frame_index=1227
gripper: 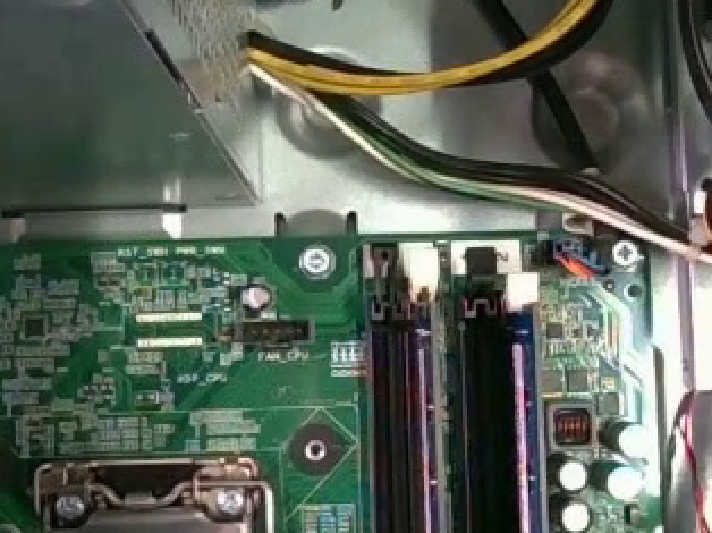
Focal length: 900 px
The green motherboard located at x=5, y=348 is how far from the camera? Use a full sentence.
Along the camera's viewing axis, the green motherboard located at x=5, y=348 is 20.8 cm out.
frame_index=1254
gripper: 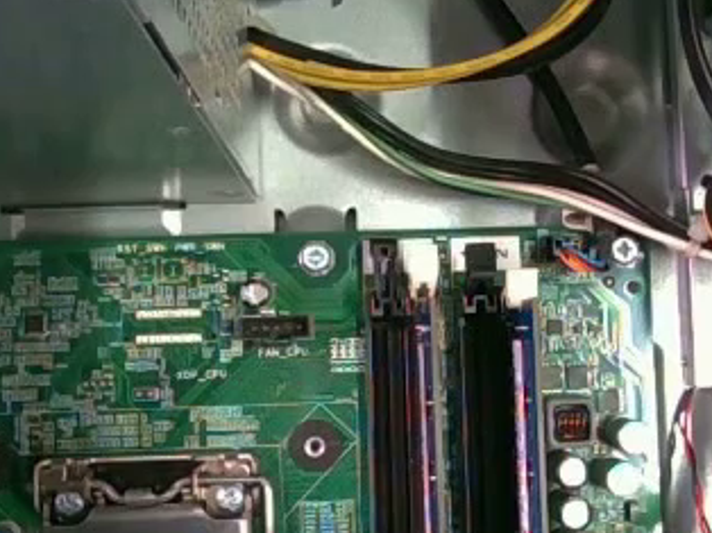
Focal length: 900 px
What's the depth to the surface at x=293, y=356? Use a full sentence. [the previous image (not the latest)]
The estimated depth of the surface at x=293, y=356 from the camera is 20.9 cm.
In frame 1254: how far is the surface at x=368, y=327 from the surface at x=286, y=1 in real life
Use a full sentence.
The actual distance between the surface at x=286, y=1 and the surface at x=368, y=327 is close to 8.5 cm.
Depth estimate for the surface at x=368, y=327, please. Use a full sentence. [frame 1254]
Looking through the camera, the surface at x=368, y=327 is about 20.7 cm away.
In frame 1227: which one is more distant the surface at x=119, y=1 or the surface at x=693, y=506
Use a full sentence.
Between the surface at x=119, y=1 and the surface at x=693, y=506, the object deeper in the scene is the surface at x=693, y=506.
